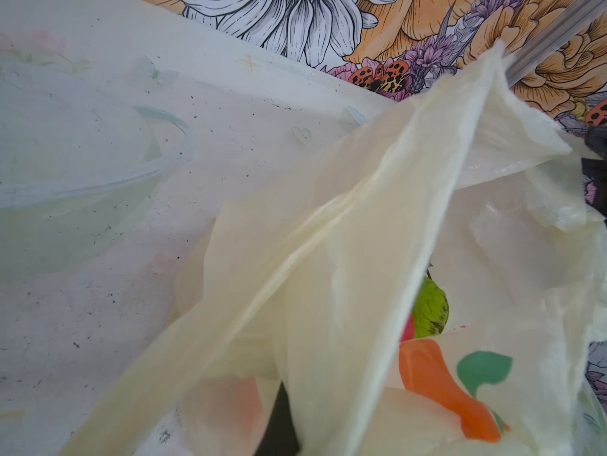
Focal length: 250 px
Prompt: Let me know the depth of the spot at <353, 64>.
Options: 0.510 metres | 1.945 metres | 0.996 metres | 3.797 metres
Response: 0.510 metres

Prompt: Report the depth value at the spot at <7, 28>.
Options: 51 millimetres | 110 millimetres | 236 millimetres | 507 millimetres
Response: 236 millimetres

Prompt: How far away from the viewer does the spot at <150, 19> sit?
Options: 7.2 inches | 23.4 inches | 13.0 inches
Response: 13.0 inches

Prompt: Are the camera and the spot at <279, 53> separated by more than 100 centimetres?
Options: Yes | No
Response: No

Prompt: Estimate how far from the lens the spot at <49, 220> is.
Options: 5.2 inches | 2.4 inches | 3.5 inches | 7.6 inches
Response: 7.6 inches

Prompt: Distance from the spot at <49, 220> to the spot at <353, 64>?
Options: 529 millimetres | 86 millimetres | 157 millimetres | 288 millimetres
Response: 529 millimetres

